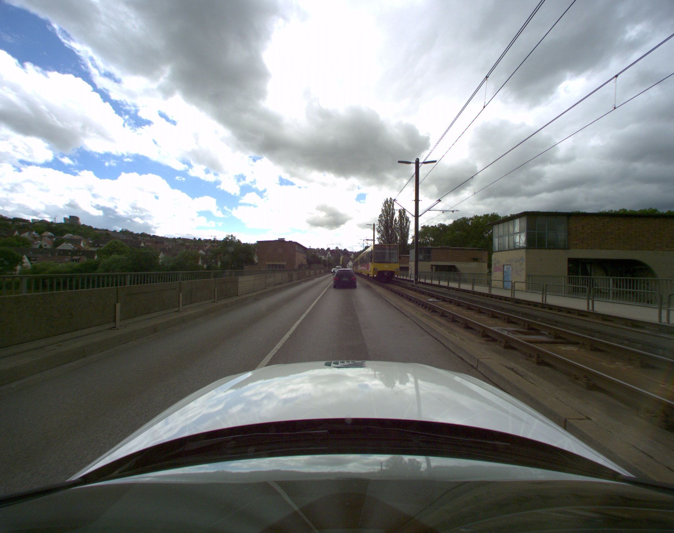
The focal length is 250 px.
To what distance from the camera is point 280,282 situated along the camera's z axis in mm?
19815

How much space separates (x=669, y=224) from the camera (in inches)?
675

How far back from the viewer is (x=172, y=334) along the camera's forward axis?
5857 millimetres

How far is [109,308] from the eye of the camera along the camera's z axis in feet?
17.6

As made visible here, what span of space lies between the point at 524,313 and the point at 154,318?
10184mm

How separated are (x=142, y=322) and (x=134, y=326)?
0.37 meters

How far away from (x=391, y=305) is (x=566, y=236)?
15727 millimetres

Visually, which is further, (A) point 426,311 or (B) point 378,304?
(B) point 378,304

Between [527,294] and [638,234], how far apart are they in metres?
9.64

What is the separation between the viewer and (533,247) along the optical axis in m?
17.1

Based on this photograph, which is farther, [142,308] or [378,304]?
[378,304]

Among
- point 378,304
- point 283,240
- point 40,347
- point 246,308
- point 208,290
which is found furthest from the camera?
point 283,240

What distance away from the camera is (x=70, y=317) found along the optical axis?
4.62m

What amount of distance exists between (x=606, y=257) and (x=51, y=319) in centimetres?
2629

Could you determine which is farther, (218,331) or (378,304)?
(378,304)

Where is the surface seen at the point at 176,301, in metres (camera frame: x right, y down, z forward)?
(-4.94, 1.07, 7.53)

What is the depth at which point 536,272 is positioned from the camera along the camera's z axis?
1718 cm

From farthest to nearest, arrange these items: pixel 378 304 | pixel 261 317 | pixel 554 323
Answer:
pixel 378 304 → pixel 261 317 → pixel 554 323

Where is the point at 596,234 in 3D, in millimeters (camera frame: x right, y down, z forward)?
(17348, -2048, 17204)

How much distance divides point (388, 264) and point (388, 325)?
17162mm

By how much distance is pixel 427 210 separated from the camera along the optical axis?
19.2 m

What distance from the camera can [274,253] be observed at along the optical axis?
72907mm

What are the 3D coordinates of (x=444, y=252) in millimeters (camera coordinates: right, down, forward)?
(17896, -2143, 43885)
